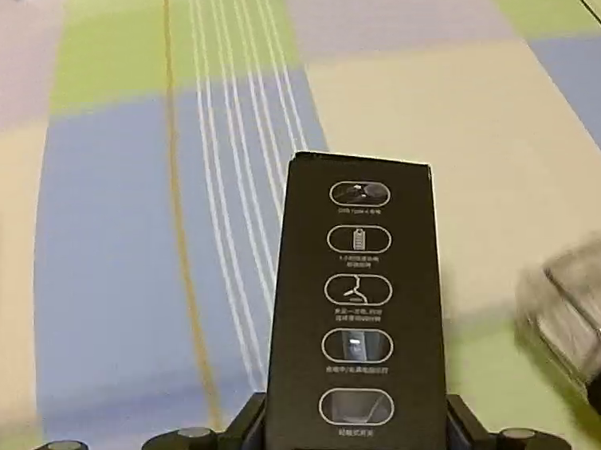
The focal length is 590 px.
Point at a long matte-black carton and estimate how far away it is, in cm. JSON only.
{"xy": [354, 442], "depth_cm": 12.1}
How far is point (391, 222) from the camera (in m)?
0.152
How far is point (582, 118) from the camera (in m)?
0.312
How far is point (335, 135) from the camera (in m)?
0.287
